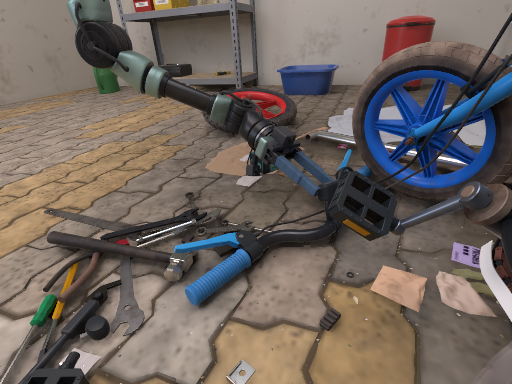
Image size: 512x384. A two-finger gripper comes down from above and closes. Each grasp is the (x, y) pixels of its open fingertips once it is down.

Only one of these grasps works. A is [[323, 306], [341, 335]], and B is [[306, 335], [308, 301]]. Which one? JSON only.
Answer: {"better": "A", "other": "misses"}

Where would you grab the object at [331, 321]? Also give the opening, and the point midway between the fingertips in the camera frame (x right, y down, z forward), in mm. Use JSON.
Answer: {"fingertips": [[318, 312], [342, 330]], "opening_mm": 37, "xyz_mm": [93, 163, 353]}

